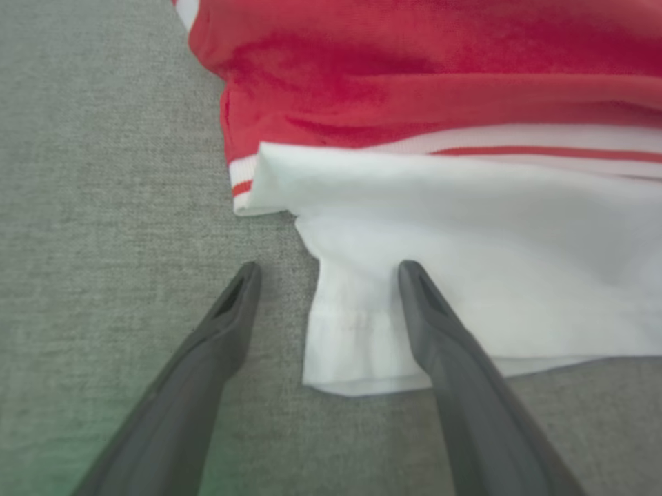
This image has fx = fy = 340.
Input: Can you tell me which is farther away, pixel (65, 367) or pixel (521, 318)? Tell me briefly.
Output: Between pixel (65, 367) and pixel (521, 318), the more distant from the lens is pixel (521, 318).
Input: Can you tell me which is farther away, pixel (143, 250) or pixel (493, 404)? Tell me briefly.
Output: Between pixel (143, 250) and pixel (493, 404), the more distant from the lens is pixel (143, 250).
Input: does pixel (261, 206) exceed 8 in in distance from the camera
Answer yes or no.
Output: no
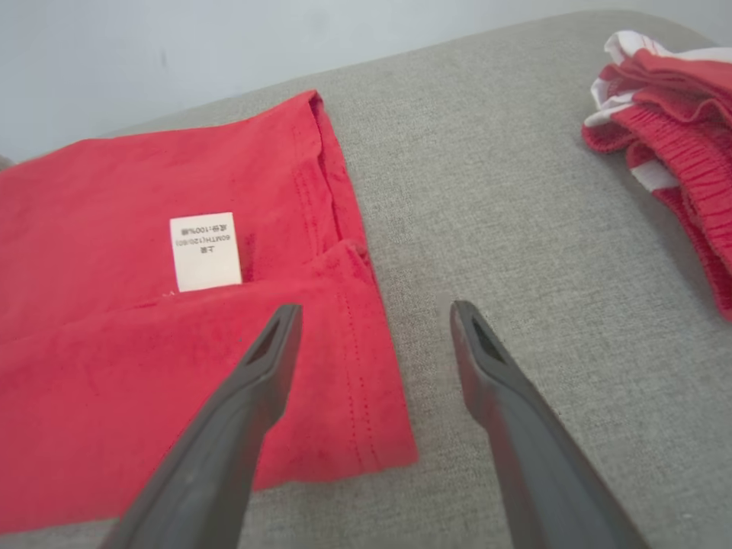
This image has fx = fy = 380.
Input: Can you tell me which is farther away, pixel (569, 298) or pixel (247, 136)? Tell me briefly.
Output: Between pixel (569, 298) and pixel (247, 136), the more distant from the lens is pixel (247, 136).
Input: Can you tell me which is farther away, pixel (341, 523) or pixel (255, 382)? Tell me briefly.
Output: Between pixel (341, 523) and pixel (255, 382), the more distant from the lens is pixel (341, 523).
Input: does pixel (83, 370) exceed 8.2 in in distance from the camera
Answer yes or no.
Output: no
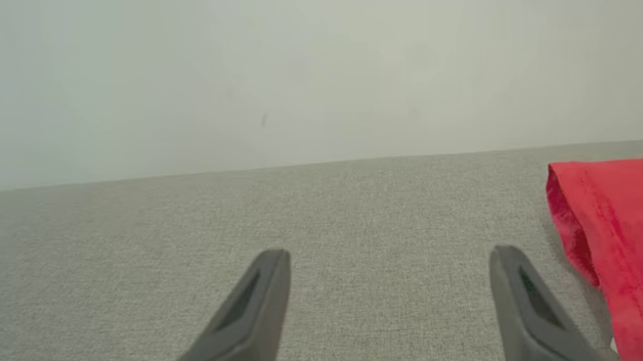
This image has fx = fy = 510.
Input: Can you tell me which is farther away, pixel (11, 356) or pixel (454, 40)? Tell me briefly.
Output: Between pixel (11, 356) and pixel (454, 40), the more distant from the lens is pixel (454, 40).
Input: does pixel (548, 135) exceed 10 in in distance from the camera
Answer yes or no.
Output: yes
